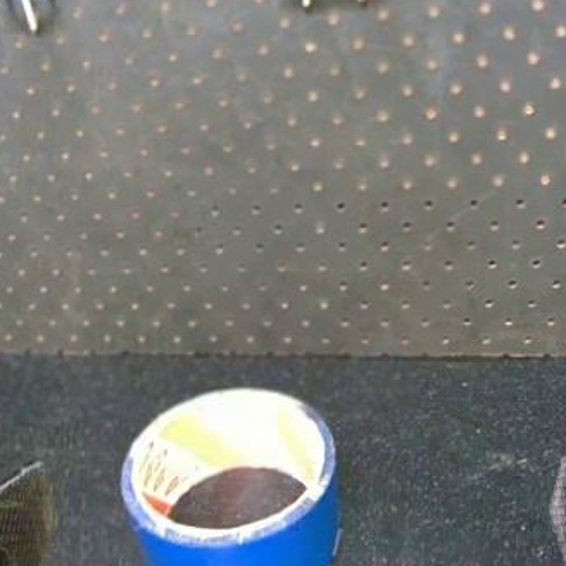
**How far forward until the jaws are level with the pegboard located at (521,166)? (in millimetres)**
Roughly 238 mm ahead of the tips.

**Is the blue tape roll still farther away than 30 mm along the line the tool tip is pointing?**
yes

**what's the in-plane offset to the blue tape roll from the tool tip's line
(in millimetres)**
Move the gripper 17 mm to the left and 114 mm down.

